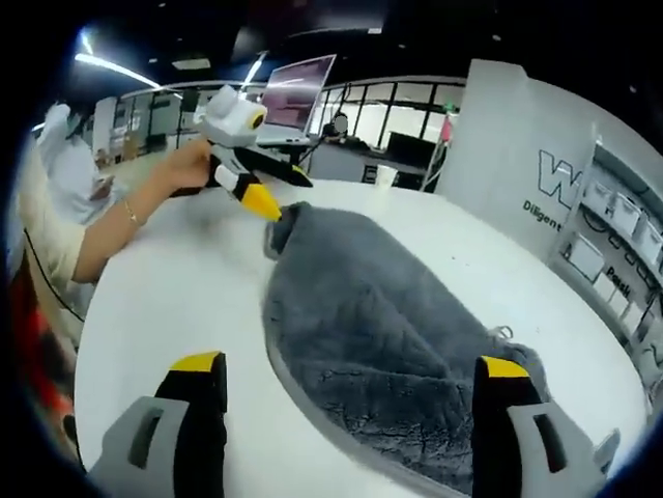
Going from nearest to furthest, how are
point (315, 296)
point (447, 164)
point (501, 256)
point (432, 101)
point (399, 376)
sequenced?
point (399, 376)
point (315, 296)
point (501, 256)
point (447, 164)
point (432, 101)

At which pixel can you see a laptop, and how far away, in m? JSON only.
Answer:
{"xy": [295, 93], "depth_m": 0.467}

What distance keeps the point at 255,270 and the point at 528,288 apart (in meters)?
0.56

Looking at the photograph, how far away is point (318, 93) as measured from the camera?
1.363 ft

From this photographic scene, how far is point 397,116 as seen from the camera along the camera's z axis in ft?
11.81

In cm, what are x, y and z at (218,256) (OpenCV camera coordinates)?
(-15.8, -0.3, 24.6)

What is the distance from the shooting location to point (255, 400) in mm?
123

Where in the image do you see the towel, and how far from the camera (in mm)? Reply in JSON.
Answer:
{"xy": [383, 332], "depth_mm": 194}

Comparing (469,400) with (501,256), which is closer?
(469,400)

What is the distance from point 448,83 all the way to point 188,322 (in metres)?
4.24

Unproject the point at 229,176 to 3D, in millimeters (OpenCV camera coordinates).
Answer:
(-125, -90, 206)

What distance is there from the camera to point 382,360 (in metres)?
0.17

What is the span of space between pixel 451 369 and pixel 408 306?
3.53 inches

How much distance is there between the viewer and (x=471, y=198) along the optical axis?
227.4cm

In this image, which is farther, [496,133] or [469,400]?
[496,133]

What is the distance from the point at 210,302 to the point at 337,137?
311.2cm

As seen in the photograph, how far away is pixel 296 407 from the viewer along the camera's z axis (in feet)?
0.42

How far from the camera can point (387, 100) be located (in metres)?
3.67

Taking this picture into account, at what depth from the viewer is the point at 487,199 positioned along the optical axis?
212.8cm
